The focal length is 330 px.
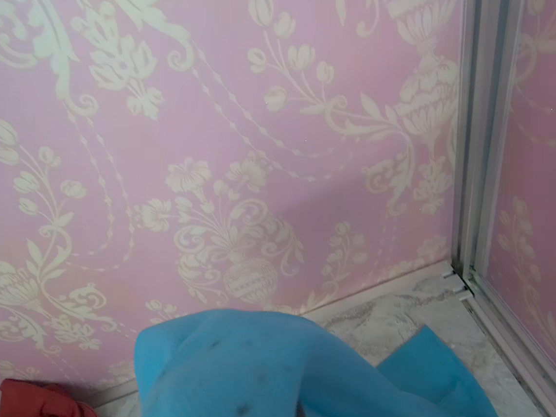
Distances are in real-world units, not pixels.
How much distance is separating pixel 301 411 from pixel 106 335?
517 mm

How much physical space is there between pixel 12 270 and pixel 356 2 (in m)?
0.476

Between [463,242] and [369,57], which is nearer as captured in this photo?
[369,57]

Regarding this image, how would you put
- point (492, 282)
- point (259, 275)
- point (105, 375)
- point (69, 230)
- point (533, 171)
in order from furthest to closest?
1. point (105, 375)
2. point (492, 282)
3. point (259, 275)
4. point (69, 230)
5. point (533, 171)

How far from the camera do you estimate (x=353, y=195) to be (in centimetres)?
42.6

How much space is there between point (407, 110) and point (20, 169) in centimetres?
40.9

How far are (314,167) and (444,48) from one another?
0.171 m

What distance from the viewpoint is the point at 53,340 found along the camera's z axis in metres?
0.484

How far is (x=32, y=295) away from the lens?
0.423 m

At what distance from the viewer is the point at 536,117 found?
321mm

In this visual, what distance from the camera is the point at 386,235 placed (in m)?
0.485

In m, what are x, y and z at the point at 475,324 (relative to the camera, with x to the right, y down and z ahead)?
(0.266, 0.147, 0.446)

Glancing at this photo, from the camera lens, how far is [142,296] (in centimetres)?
46.3

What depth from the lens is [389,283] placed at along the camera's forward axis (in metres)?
0.536

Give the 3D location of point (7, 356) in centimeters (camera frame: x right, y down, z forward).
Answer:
(-41.3, 21.0, 48.6)

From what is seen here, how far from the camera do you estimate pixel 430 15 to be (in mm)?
312

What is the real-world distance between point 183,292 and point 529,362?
478 millimetres

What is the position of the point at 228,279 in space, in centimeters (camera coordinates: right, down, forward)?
(-7.2, 9.7, 47.5)

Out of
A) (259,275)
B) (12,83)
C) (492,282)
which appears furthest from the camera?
(492,282)

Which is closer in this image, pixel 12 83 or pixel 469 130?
pixel 12 83

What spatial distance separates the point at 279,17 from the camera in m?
0.288

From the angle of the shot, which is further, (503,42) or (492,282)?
(492,282)

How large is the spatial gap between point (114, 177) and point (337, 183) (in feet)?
0.840
